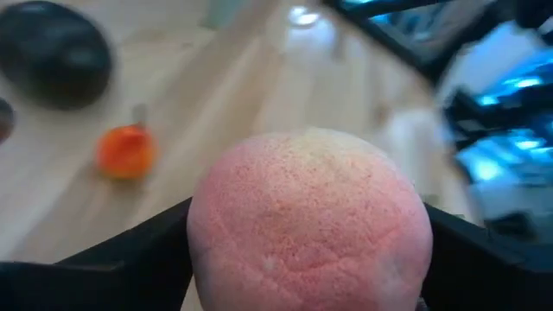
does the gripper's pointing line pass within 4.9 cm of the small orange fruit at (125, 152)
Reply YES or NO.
NO
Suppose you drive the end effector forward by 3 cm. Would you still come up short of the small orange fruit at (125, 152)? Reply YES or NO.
YES
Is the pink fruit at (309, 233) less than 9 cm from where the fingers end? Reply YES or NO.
YES
